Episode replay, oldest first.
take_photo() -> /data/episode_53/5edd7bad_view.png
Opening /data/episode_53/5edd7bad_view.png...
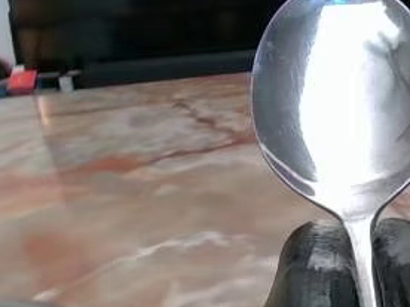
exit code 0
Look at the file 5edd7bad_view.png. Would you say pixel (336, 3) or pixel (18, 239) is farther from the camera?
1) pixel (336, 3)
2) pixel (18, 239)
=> 2)
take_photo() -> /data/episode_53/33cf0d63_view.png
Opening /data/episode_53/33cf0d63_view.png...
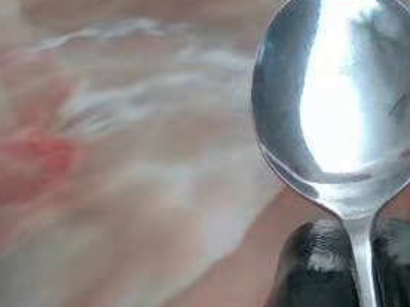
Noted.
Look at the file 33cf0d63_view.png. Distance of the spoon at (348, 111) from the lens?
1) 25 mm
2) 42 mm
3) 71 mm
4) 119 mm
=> 4)
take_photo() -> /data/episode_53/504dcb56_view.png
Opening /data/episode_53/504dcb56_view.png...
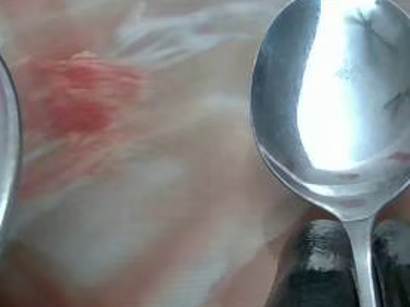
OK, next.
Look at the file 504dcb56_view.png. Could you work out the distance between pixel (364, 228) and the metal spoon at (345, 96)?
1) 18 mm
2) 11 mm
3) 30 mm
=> 3)
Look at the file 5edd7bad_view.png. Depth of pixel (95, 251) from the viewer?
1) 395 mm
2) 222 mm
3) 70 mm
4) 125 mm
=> 1)
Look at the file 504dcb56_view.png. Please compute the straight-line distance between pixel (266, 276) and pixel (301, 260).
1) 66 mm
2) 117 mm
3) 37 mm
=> 3)
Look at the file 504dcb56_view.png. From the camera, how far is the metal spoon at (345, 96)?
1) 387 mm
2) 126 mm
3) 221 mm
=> 2)
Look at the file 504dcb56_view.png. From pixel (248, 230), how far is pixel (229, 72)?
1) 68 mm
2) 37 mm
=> 1)
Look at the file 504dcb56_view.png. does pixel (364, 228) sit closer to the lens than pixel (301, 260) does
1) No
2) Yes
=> 1)
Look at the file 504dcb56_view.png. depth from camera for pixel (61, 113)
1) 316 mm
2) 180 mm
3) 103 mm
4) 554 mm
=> 2)
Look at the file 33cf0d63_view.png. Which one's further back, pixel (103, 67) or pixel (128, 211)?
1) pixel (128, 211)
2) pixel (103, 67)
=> 2)
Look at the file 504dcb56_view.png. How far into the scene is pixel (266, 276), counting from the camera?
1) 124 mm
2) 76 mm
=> 1)
